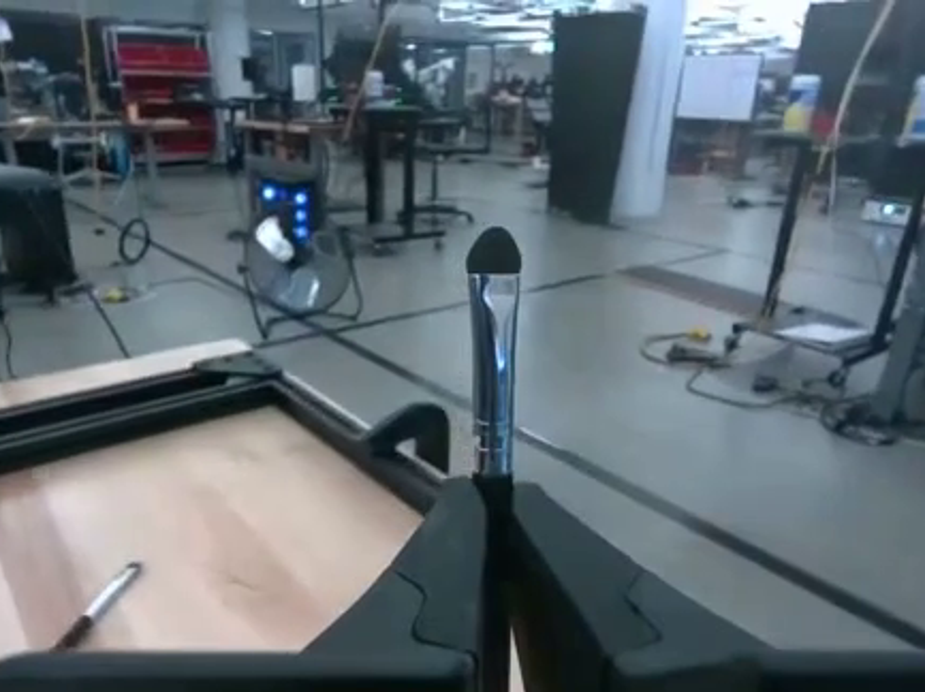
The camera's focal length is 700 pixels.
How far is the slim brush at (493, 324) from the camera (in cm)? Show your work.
True span ≈ 3.7 cm
Edge pixels: (493, 227), (493, 477)
Apparent span = 477 - 227 = 250 px
Depth = focal length · true span / apparent span = 700 · 3.7 / 250 = 10.4 cm
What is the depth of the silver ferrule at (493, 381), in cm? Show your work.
True span ≈ 2.9 cm
Edge pixels: (493, 276), (493, 475)
Apparent span = 475 - 276 = 199 px
Depth = focal length · true span / apparent span = 700 · 2.9 / 199 = 10.2 cm
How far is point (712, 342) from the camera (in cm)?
322.3
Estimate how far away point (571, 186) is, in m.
5.387
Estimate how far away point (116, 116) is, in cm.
498.9
